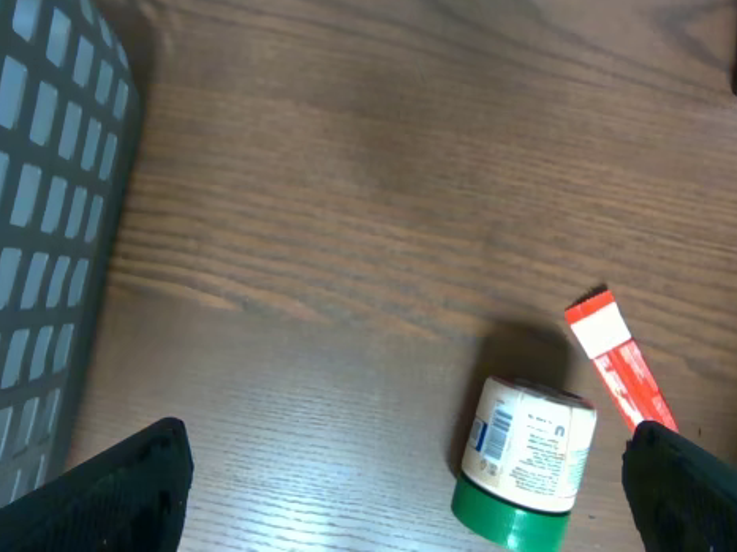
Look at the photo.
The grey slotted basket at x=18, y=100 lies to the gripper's left.
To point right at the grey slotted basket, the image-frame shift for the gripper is up.
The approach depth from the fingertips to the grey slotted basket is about 140 mm.
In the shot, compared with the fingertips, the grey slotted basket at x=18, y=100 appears higher.
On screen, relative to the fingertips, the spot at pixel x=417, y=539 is lower.
